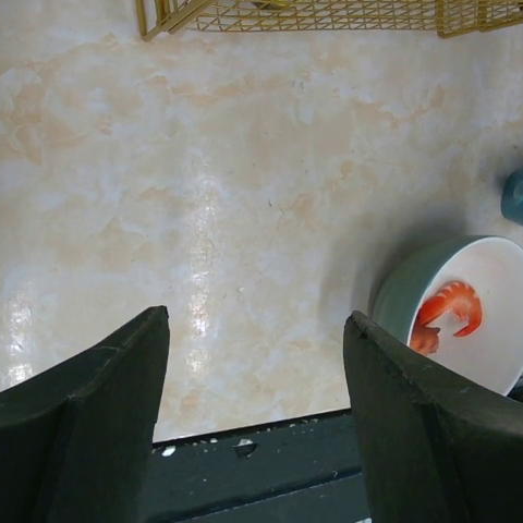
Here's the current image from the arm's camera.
The straight-line distance between the gripper tips and the bowl near (483, 260) is 32.5 cm.
With respect to the fingers, the food near (453, 299) is located on the right.
To be level with the food near (453, 299), the gripper must still advance 16.6 cm.
